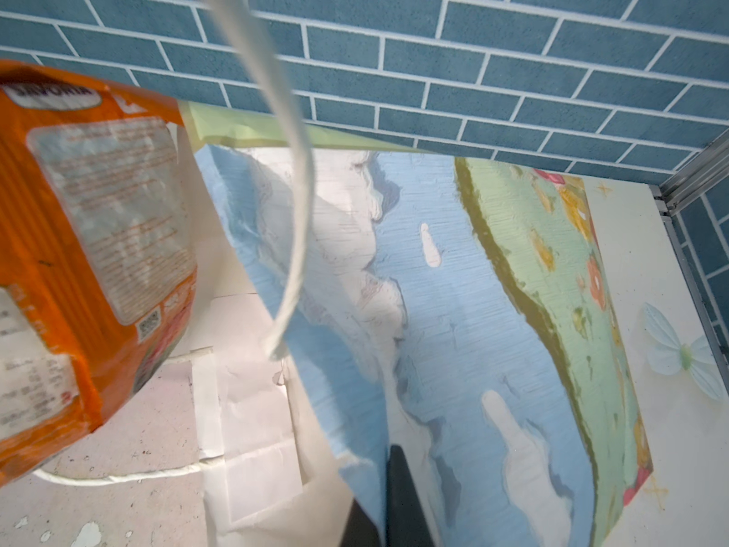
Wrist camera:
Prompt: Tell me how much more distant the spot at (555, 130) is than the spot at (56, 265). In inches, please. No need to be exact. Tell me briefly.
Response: About 13 in further away.

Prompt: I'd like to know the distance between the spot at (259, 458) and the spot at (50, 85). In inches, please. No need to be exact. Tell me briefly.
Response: Roughly 11 in in a straight line.

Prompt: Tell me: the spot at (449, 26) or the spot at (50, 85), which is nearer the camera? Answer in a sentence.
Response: The closer one is the spot at (50, 85).

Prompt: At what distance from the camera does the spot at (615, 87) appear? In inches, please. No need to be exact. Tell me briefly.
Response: Close to 15 in.

